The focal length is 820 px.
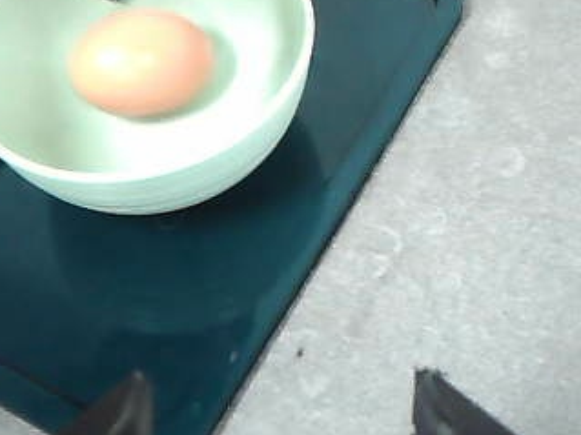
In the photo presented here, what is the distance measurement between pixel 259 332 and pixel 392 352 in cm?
4.8

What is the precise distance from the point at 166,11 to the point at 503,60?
0.15 meters

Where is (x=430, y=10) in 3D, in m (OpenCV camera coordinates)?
(0.065, -0.096, 0.379)

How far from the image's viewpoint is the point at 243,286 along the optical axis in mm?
309

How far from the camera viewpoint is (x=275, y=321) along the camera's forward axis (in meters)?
0.30

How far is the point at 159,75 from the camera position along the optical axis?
0.33m

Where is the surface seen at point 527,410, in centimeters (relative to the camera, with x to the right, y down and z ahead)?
(7.9, 6.5, 28.0)

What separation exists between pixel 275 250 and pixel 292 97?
0.205 ft

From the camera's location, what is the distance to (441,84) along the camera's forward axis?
359mm

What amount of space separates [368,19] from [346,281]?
0.14 meters

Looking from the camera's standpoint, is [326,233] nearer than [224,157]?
No

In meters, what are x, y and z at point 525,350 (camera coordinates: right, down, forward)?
(0.082, 0.047, 0.291)

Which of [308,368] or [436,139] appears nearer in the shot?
[308,368]

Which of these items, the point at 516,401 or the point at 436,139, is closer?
the point at 516,401

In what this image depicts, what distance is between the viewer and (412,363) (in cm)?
29.2

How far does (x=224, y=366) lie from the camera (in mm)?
291

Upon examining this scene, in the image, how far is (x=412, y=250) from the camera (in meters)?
0.32

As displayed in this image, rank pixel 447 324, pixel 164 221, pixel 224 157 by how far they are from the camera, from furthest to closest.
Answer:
pixel 164 221 → pixel 447 324 → pixel 224 157

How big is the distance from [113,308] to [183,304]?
2.6 centimetres

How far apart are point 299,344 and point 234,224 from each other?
2.23 inches

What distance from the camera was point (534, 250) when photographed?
0.31 metres

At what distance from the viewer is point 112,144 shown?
34.0 centimetres

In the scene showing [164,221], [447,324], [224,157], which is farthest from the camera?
[164,221]
